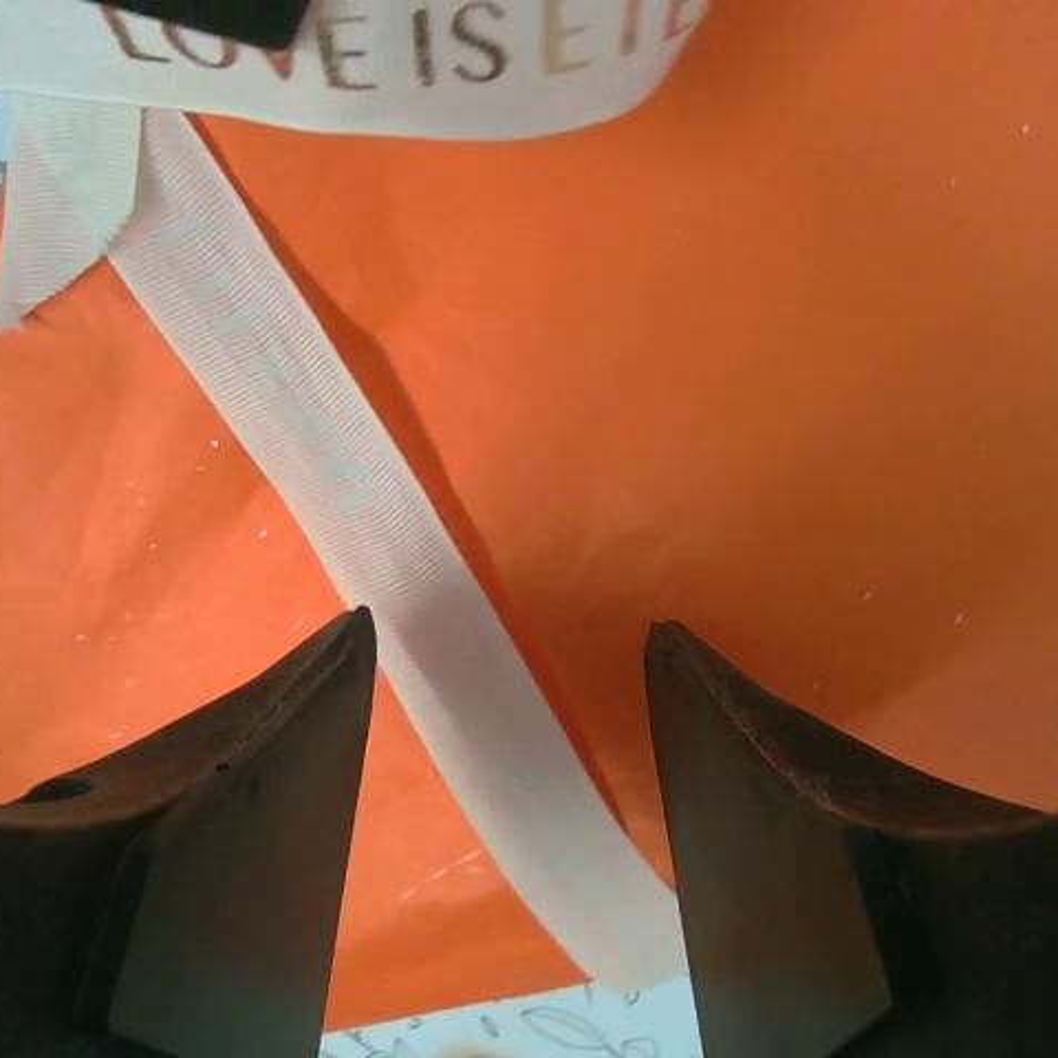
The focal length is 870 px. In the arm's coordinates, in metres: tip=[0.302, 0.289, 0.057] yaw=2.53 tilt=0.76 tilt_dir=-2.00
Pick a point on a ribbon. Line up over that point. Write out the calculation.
Ribbon: at (283, 417)
Spot straight below the gripper: (516, 625)
Error right in the picture ≈ -0.042 m
Error up in the picture ≈ 0.038 m
Picture right, in the arm's axes = (cos(yaw), sin(yaw)) = (cos(2.53), sin(2.53)) = (-0.819, 0.574)
Picture up, in the arm's axes = (-sin(yaw), cos(yaw)) = (-0.574, -0.819)
Move = error right * picture right + error up * picture up = -0.042 * (-0.819, 0.574) + 0.038 * (-0.574, -0.819) = (0.013, -0.055) m
Target = tip + move = (0.302, 0.289) + (0.013, -0.055) = (0.315, 0.234) m
Distance to move = sqrt(0.013^2 + (-0.055)^2) = 0.057 m
Lined up before moving (within 0.02 m)? 0.057 >= 0.02, so no
